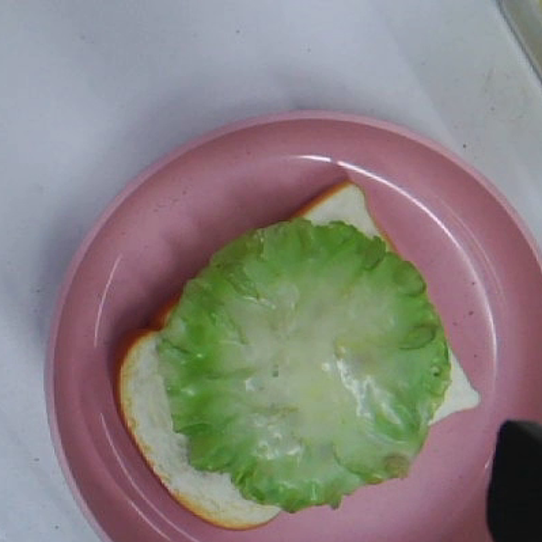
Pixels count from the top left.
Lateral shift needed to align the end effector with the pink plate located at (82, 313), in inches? 2 inches left
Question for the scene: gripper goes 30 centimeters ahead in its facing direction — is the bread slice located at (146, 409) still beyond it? No
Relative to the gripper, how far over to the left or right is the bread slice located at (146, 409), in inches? 1 inch left
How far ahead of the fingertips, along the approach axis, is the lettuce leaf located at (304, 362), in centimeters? 14 centimeters
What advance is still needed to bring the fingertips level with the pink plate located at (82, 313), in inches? 6 inches
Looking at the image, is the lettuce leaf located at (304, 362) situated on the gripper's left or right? Right
